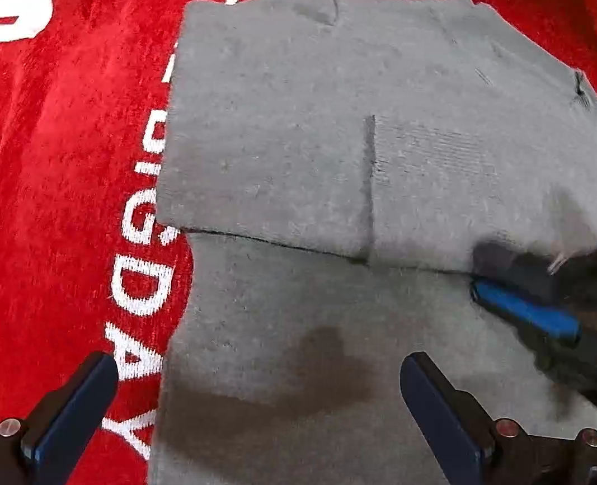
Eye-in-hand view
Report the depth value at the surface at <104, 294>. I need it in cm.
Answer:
16.1 centimeters
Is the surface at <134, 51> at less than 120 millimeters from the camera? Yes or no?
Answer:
no
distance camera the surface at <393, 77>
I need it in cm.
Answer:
19.2 centimeters
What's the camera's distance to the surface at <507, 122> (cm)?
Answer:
19.5 centimeters
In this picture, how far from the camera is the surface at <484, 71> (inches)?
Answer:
8.1 inches
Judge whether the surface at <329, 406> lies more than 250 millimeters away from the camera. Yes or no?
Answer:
no
